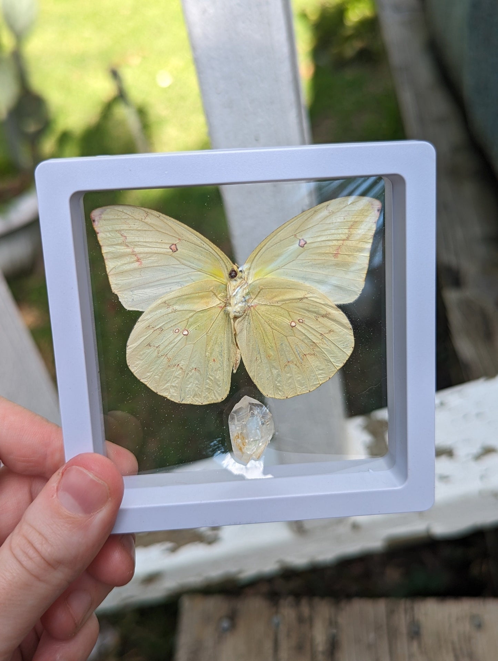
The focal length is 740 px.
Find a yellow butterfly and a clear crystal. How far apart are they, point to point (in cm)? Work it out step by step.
Yellow butterfly: pixel (237, 299), depth ≈ 19.1 cm
Clear crystal: pixel (250, 429), depth ≈ 20.1 cm
Gap across the image ≈ 3.5 cm
Depth gap = 20.1 − 19.1 = 1.0 cm
Distance = √(gap across the image² + depth gap²) = √(3.5² + 1.0²) = 3.6 cm
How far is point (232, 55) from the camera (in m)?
0.216
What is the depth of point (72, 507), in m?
0.188
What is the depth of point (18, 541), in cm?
18.8
